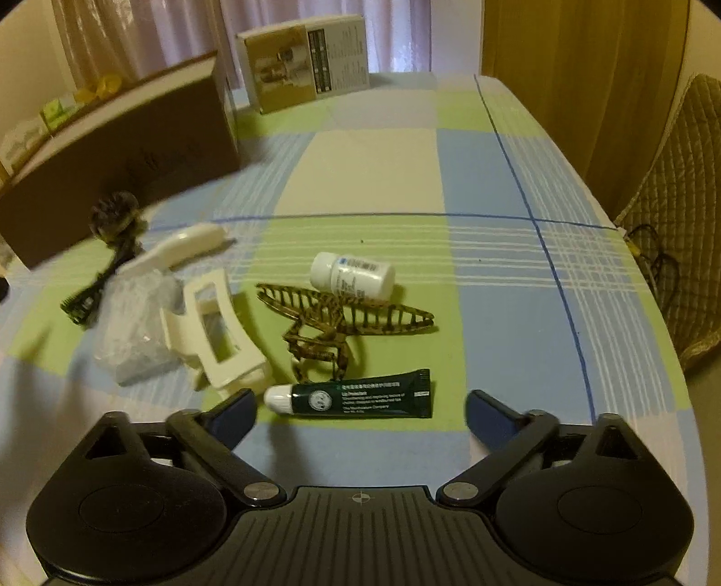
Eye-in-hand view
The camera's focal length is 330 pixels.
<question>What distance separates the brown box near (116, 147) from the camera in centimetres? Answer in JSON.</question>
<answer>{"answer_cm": 25.9}</answer>
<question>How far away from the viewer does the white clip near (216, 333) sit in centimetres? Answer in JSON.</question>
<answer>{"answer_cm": 18.9}</answer>
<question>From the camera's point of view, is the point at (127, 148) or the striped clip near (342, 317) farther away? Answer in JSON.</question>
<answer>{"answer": "point at (127, 148)"}</answer>
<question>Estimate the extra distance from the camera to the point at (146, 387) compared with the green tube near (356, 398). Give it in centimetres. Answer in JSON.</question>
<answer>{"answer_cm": 2.4}</answer>
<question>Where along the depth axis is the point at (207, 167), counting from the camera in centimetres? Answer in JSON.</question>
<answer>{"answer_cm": 32.5}</answer>
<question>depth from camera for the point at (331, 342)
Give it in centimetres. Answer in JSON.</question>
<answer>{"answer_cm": 18.6}</answer>
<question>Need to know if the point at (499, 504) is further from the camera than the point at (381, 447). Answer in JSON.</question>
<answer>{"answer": false}</answer>
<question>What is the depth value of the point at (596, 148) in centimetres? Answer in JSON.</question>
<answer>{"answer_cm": 60.1}</answer>
